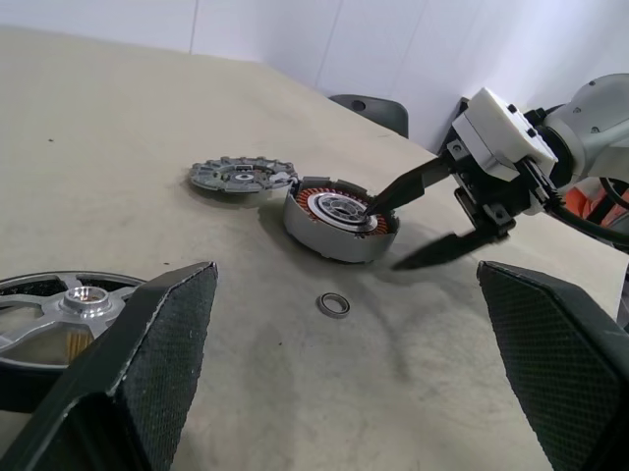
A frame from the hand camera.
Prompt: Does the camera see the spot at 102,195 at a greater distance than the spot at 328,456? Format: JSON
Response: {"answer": true}

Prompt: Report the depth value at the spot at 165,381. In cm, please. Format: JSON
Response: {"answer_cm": 7.1}

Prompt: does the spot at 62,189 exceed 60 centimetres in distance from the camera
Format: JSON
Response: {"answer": false}

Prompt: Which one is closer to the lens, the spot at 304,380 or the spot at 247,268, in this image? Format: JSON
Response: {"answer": "spot at 304,380"}

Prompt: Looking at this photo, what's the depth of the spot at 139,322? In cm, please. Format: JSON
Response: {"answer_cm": 6.7}

